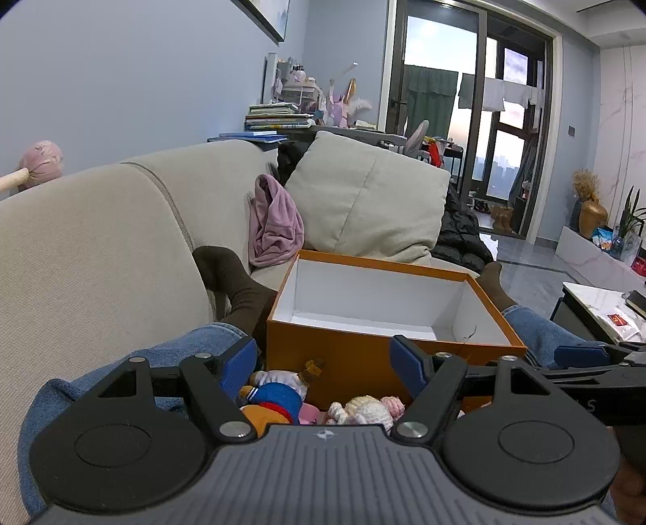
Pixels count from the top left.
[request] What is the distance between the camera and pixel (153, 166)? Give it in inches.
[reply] I'd estimate 18.0 inches.
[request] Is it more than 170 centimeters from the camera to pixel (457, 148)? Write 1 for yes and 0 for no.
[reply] 1
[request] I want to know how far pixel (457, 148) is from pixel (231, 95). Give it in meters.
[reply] approx 1.912 meters
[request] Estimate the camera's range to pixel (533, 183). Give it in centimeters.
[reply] 257.8 centimeters or so.
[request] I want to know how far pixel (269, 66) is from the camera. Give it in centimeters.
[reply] Around 134.7 centimeters.
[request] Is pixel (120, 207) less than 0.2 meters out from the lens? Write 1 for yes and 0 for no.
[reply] 0
